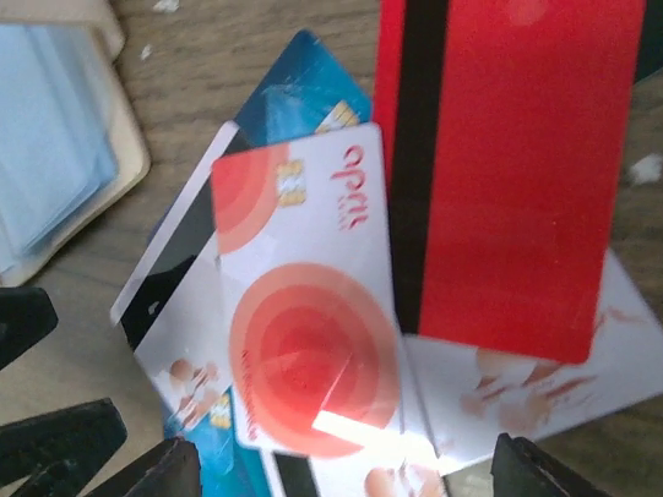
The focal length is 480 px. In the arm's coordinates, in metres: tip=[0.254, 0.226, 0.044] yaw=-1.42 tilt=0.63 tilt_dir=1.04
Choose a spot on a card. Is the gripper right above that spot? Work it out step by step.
Card: at (481, 392)
Going straight down, the gripper lands at: (402, 425)
Error right in the image ≈ 0.019 m
Error up in the image ≈ 0.010 m
Image right, in the arm's axes = (cos(yaw), sin(yaw)) = (cos(-1.42), sin(-1.42)) = (0.150, -0.989)
Image up, in the arm's axes = (-sin(yaw), cos(yaw)) = (0.989, 0.150)
Move = error right × image right + error up × image up = 0.019 × (0.150, -0.989) + 0.010 × (0.989, 0.150) = (0.013, -0.017) m
Target = tip + move = (0.254, 0.226) + (0.013, -0.017) = (0.267, 0.209) m
Distance to move = √(0.013² + (-0.017)²) = 0.021 m
Lined up (within 0.02 m)? 0.021 ≥ 0.02, so no
